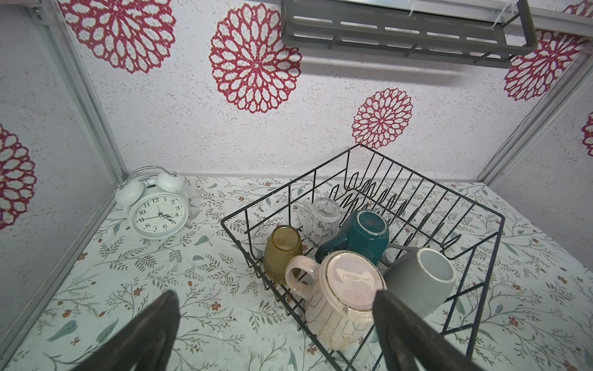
Operator: If this photo were mirrored top-to-bottom, would the white alarm clock at (151, 197) appear on the left or right of the teal mug at (363, 235)?
Robot: left
Operator: For someone standing across from the camera and looking straight back at it, is the amber tumbler at (283, 246) to the right or left of the white alarm clock at (151, 197)?
Robot: left
Operator: If I tell the robot to shift its gripper leftward in the camera frame, will that help it reach the teal mug at (363, 235)?
Robot: no
